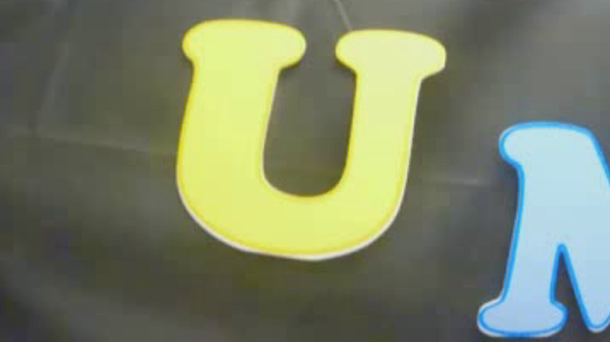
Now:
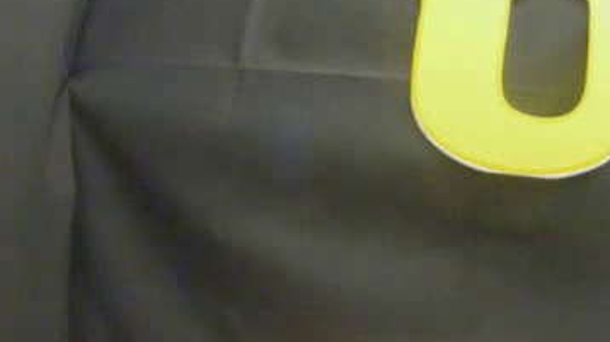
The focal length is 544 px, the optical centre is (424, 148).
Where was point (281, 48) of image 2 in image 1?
[72, 118]
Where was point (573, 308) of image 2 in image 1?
out of view
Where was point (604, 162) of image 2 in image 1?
[365, 244]
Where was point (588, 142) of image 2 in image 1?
[348, 223]
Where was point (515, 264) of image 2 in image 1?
out of view
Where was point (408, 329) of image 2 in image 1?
out of view
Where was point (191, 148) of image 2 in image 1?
out of view
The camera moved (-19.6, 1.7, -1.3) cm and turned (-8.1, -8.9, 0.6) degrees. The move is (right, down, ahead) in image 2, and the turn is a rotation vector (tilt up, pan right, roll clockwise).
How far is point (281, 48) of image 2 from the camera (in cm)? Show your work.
Match in image 1: (72, 118)
Lens distortion: too large to triangulate
Depth ≈ 72.8 cm
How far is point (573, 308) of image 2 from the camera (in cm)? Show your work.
Match in image 1: out of view, so can't triangulate
Depth ≈ 69.3 cm
